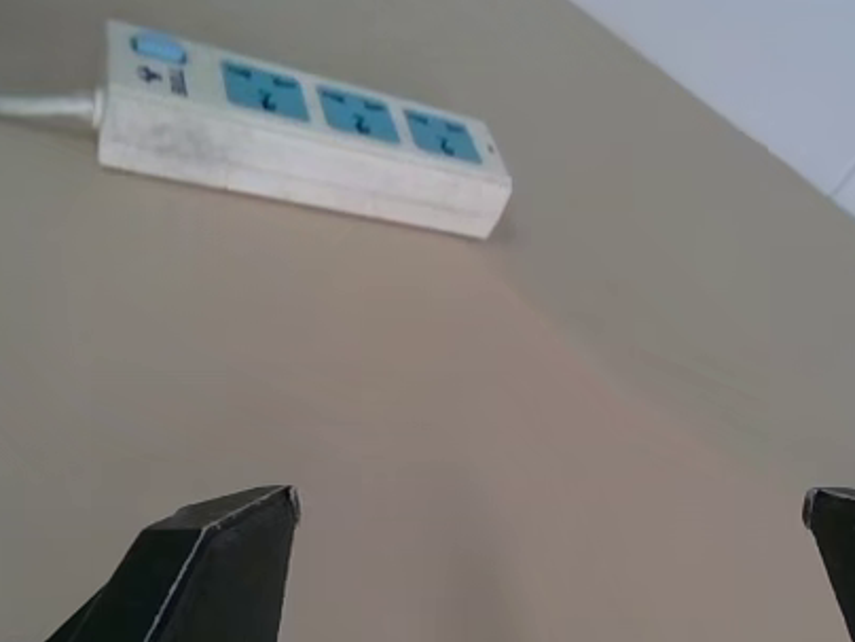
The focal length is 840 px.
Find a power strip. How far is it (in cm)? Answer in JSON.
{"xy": [204, 115], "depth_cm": 33.1}
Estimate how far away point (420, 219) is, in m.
0.402
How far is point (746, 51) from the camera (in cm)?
68.4
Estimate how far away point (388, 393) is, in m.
0.327
